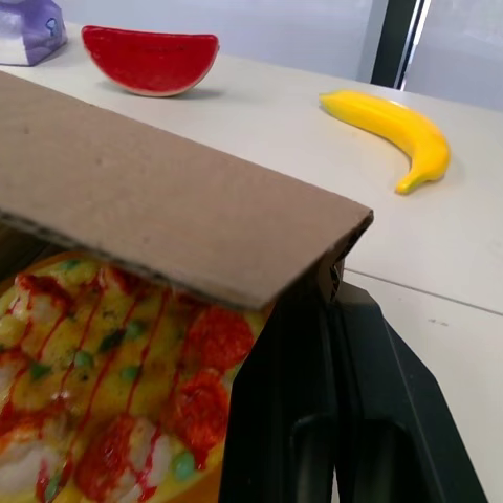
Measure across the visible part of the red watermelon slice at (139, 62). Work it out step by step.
Actual size: about 12.7 cm
Edges: (92, 59), (210, 67)
Size in the image = sqrt((210 - 92)^2 + (67 - 59)^2) = 118 px
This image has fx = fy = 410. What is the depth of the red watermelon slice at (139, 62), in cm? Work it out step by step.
Distance = focal length * actual size / size in the image = 410 * 12.7 / 118 = 44.1 cm
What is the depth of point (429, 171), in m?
0.36
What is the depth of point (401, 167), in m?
0.40
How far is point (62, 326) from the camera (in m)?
0.20
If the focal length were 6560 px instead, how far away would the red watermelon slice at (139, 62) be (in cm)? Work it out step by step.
Distance = focal length * actual size / size in the image = 6560 * 12.7 / 118 = 706.0 cm
